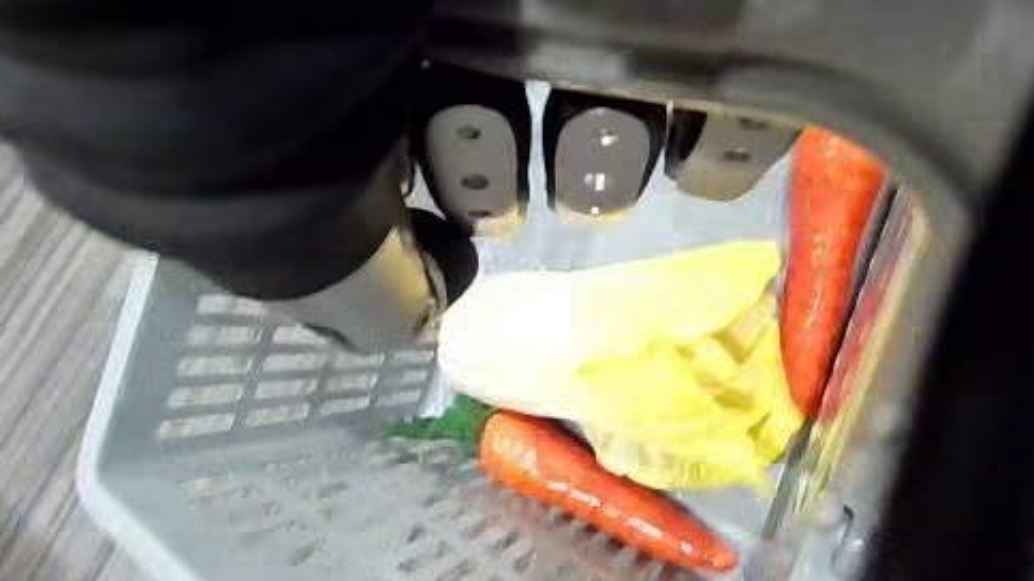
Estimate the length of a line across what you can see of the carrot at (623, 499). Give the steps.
Actual size ≈ 12.9 cm
Edges: (484, 434), (733, 551)
Size in pixels = √((733 − 484)² + (551 − 434)²) = 275 px
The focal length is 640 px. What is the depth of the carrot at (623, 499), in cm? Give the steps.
Distance = focal length × actual size ÷ size in pixels = 640 × 12.9 ÷ 275 = 30.0 cm
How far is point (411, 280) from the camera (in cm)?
10.4
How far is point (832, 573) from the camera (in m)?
0.107
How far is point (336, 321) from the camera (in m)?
0.102
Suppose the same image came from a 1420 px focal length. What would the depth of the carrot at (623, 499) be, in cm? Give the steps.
Distance = focal length × actual size ÷ size in pixels = 1420 × 12.9 ÷ 275 = 66.6 cm
